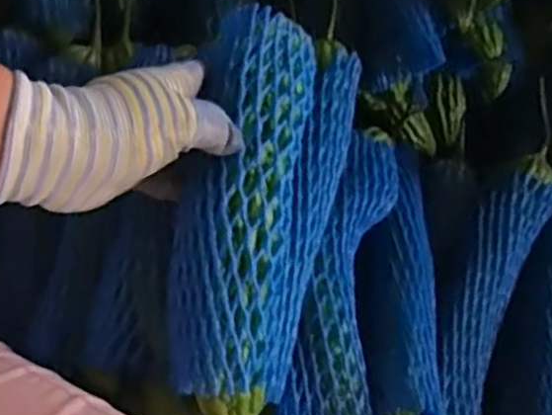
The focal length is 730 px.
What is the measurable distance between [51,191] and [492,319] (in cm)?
36.2

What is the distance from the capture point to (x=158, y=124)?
34.3 centimetres

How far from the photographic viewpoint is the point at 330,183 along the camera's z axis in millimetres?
505

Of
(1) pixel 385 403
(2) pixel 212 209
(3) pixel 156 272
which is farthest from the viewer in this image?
(1) pixel 385 403

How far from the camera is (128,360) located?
43.7 centimetres

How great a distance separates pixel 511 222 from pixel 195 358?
0.956 feet

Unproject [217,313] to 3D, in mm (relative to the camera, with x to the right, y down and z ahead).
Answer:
(-33, 59, 400)

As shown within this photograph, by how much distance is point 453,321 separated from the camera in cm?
55.1

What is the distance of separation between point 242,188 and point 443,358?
232mm

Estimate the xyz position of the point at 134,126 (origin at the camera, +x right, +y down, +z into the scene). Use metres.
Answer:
(-0.067, -0.037, 0.343)

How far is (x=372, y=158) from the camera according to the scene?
1.805 ft

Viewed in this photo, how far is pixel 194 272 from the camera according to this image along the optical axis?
40.4 centimetres

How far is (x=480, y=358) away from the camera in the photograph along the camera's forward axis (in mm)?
558

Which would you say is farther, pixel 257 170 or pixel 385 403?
pixel 385 403

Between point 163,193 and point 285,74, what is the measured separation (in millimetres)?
101

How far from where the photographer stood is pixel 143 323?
44.0 cm

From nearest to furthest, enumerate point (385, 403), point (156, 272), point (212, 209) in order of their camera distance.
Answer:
point (212, 209) < point (156, 272) < point (385, 403)

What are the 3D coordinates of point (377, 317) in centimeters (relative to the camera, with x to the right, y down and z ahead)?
(7.3, 8.1, 53.5)

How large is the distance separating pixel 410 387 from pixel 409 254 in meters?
0.100

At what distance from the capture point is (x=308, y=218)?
481 millimetres

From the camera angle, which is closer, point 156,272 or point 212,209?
point 212,209

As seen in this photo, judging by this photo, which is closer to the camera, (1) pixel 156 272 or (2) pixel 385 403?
(1) pixel 156 272

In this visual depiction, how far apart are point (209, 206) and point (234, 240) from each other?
2.4cm
